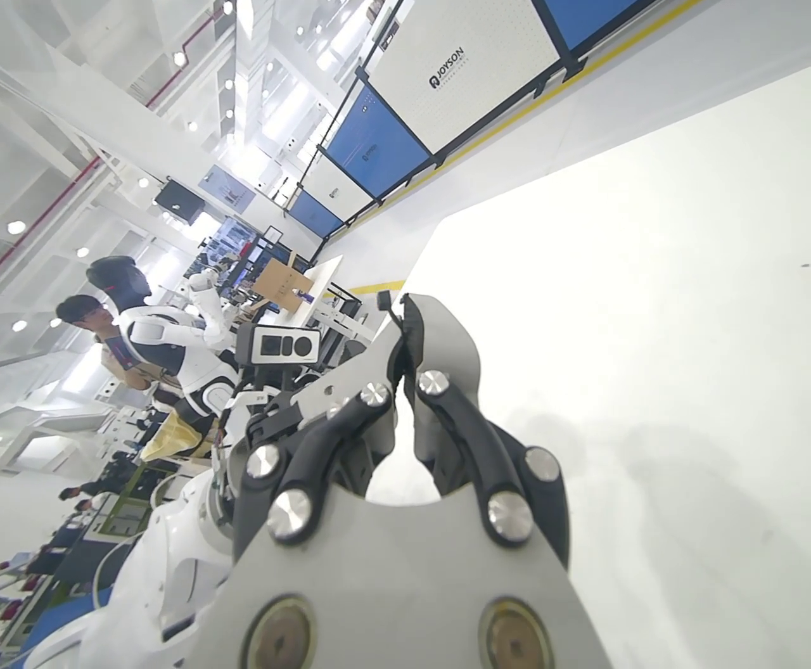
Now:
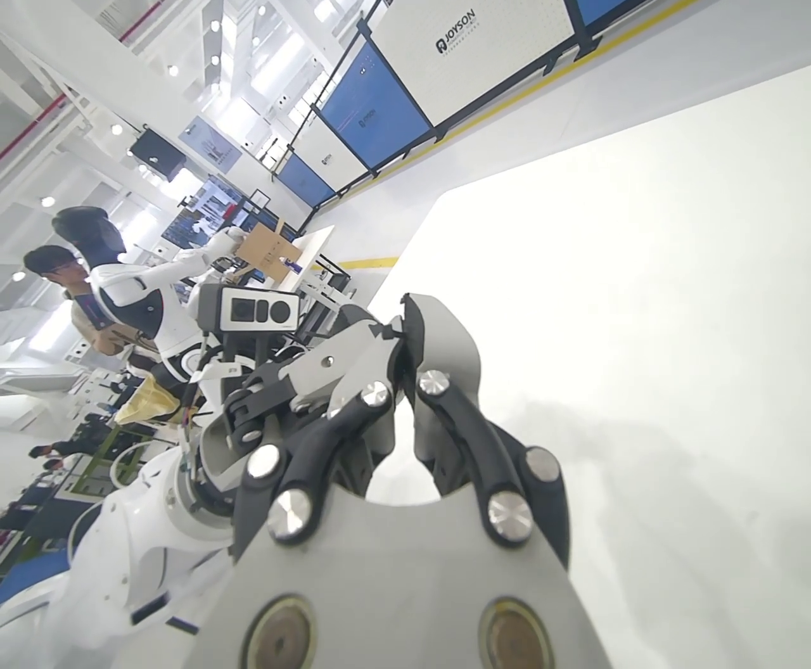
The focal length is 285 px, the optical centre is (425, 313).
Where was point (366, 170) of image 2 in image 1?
[371, 199]
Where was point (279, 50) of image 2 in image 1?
[286, 99]
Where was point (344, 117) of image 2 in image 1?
[349, 153]
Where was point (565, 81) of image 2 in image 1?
[555, 102]
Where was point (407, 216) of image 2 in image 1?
[412, 239]
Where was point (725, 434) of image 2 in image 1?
[731, 429]
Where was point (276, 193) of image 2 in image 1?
[288, 228]
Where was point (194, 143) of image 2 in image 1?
[212, 189]
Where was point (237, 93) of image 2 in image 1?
[250, 140]
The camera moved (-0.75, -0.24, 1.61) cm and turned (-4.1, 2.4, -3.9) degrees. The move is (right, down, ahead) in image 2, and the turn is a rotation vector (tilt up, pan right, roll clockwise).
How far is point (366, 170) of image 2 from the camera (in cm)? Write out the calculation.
Same point in image 1: (371, 199)
Lens distortion: small
Corrected for the turn = (371, 199) rotated by (4.1, -2.4, 3.9) degrees = (365, 169)
Disparity in x = 365 - 366 = -1 px, too small to triangulate
Depth by eye ~ 425.4 cm
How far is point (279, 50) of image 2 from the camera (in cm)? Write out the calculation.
Same point in image 1: (286, 99)
Lens distortion: small
Corrected for the turn = (286, 99) rotated by (4.1, -2.4, 3.9) degrees = (279, 50)
Disparity in x = 279 - 279 = 0 px, too small to triangulate
Depth by eye ~ 426.1 cm
